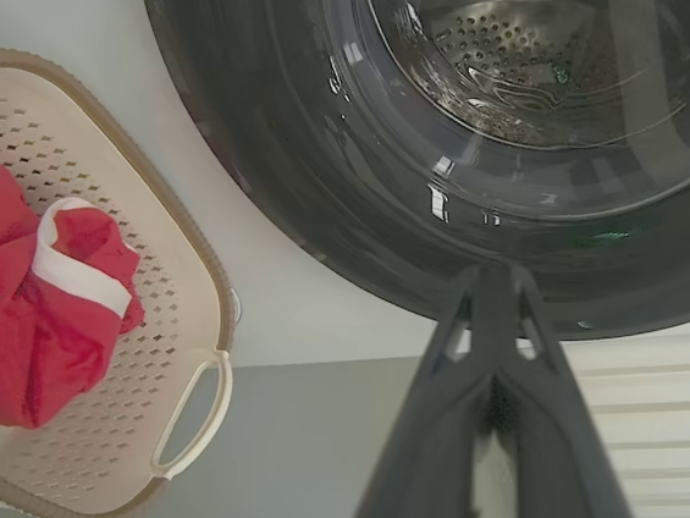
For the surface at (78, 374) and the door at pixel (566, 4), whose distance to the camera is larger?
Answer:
The surface at (78, 374) is farther.
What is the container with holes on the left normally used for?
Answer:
Carrying laundry
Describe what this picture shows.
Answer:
A dark gripper points toward the round door of a white front-loading machine, with a cream basket holding red and white fabric on the left.
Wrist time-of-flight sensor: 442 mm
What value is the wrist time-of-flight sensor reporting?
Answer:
The wrist time-of-flight sensor reports 442 mm.
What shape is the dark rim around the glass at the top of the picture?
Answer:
It is round, like a ring.
